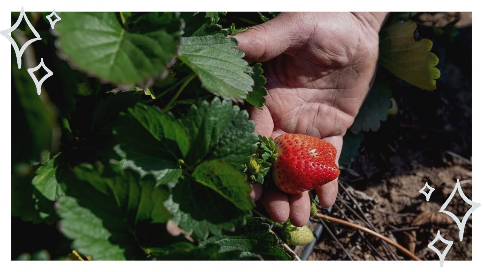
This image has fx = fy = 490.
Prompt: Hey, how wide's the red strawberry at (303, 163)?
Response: around 4.5 centimetres

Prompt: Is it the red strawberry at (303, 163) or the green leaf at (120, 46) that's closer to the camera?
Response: the green leaf

